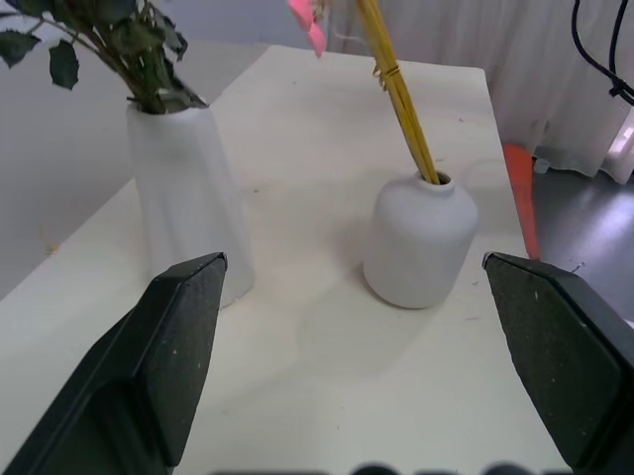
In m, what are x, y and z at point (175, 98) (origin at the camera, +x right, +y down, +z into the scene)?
(-0.071, -0.071, 0.194)

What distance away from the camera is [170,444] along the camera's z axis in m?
0.067

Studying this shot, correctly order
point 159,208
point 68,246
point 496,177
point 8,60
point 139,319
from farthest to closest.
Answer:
point 496,177
point 68,246
point 159,208
point 8,60
point 139,319

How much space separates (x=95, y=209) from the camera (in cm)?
35.8

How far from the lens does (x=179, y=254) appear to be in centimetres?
23.8

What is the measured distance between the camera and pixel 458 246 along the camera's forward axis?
240mm

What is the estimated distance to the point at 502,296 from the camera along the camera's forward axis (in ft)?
0.310

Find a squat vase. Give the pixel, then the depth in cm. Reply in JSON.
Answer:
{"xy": [418, 240], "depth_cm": 23.9}

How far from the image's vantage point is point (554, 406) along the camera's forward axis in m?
0.074

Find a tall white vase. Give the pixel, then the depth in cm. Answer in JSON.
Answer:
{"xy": [185, 198], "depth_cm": 22.2}

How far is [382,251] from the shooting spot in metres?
0.258

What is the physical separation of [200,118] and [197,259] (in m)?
0.132

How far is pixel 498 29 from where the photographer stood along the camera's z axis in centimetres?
104.3

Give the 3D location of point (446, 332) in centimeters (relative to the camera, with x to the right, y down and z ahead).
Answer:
(8.7, 6.4, 26.4)

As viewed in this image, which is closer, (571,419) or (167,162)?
(571,419)

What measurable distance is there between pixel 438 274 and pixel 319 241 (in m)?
0.111

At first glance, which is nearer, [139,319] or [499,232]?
[139,319]

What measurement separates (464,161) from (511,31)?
869 mm

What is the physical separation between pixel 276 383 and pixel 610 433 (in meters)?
0.200
